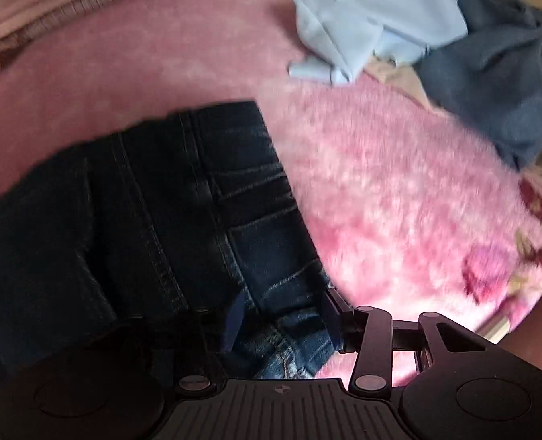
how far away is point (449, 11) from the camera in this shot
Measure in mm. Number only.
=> 237
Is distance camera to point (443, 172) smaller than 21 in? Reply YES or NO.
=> YES
